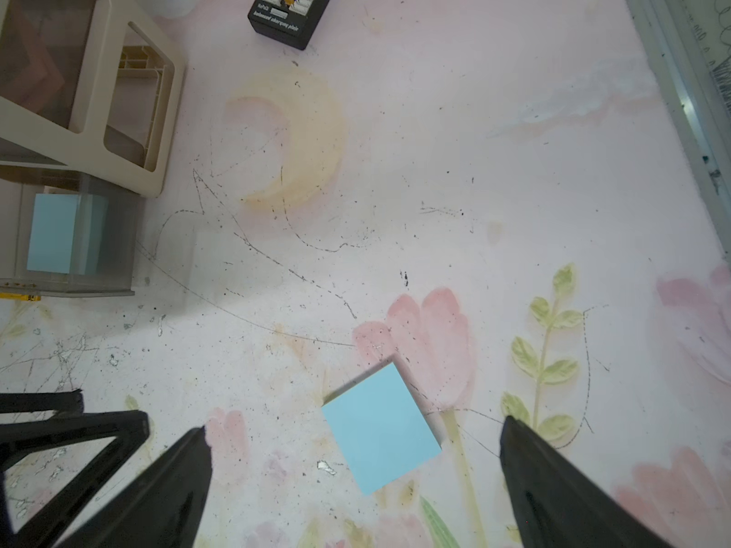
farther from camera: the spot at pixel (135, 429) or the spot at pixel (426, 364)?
the spot at pixel (426, 364)
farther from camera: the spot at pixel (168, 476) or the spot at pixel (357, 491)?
the spot at pixel (357, 491)
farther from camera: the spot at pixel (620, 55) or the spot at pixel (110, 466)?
the spot at pixel (620, 55)
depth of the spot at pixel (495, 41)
29.5 cm
